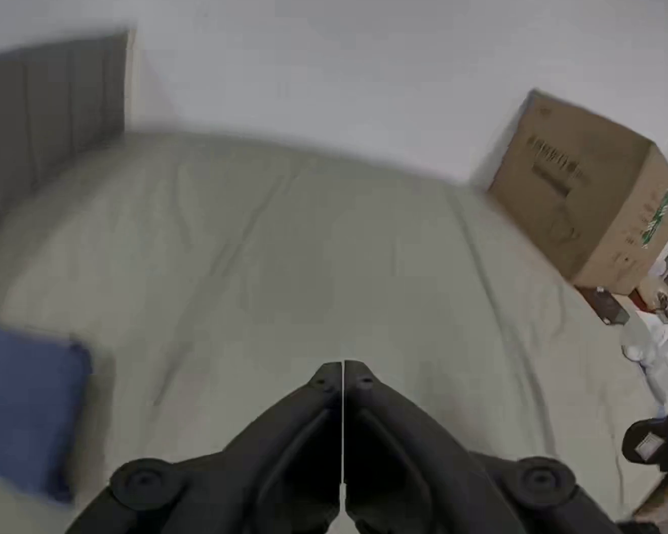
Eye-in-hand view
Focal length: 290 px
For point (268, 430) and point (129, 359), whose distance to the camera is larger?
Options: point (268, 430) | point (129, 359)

point (129, 359)

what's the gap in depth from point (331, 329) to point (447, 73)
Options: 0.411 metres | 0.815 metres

0.411 metres

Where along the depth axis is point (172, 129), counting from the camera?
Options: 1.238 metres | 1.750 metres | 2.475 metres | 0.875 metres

0.875 metres

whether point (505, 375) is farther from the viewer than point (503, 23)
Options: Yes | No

No

